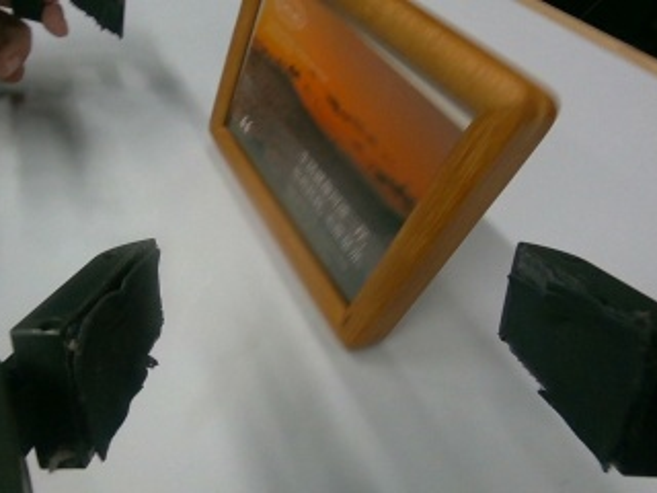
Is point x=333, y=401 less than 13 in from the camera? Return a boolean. True
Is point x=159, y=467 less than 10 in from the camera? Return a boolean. True
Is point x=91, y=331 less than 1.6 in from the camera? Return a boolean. False
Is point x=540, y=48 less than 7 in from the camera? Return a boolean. False
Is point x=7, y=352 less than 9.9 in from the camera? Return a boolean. True
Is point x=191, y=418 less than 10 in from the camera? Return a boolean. True
